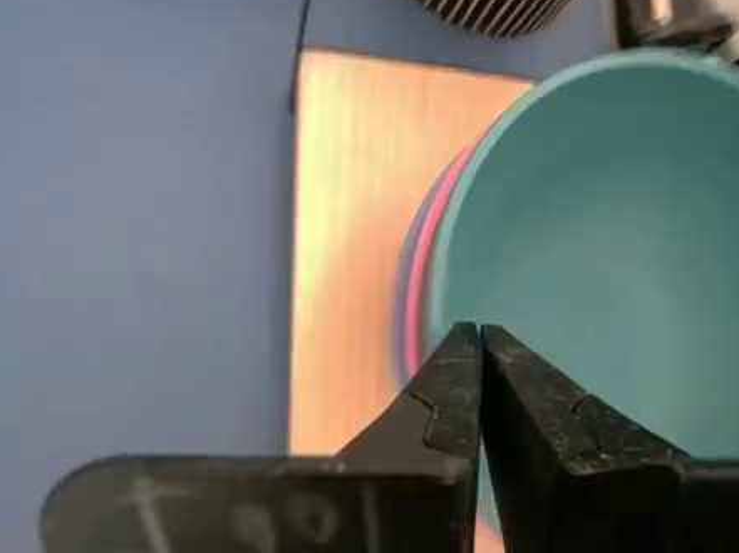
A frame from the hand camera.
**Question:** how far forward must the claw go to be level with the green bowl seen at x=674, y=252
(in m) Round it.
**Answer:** Approximately 0.09 meters.

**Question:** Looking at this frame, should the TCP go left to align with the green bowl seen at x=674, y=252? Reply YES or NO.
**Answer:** NO.

